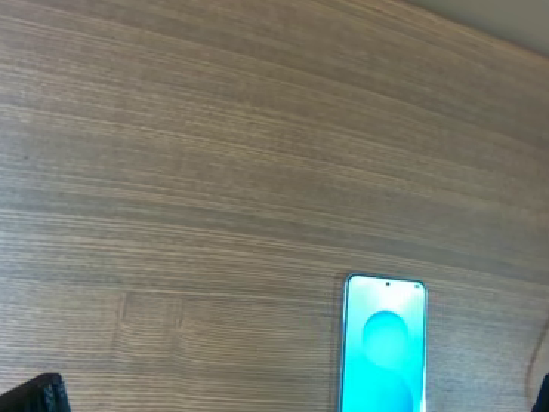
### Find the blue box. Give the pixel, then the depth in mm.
I don't see any blue box in this image.

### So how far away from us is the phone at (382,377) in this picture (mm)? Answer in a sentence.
The distance from the camera to the phone at (382,377) is 347 mm.

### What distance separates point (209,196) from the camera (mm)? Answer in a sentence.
The camera's distance to point (209,196) comes out to 348 mm.

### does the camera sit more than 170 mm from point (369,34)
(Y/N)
Y

